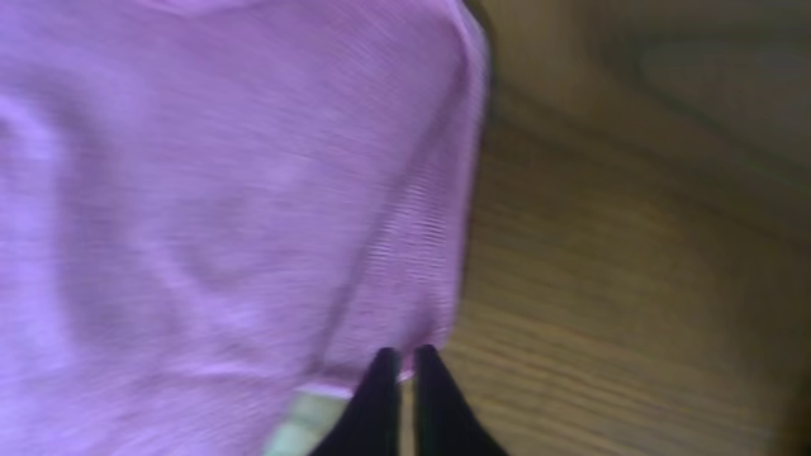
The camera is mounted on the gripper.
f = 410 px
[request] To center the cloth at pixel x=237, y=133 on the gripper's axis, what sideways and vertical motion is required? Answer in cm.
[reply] 6.5 left; 3.8 up
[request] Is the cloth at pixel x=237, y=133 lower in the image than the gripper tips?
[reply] no
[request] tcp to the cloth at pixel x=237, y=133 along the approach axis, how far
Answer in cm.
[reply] 8.9
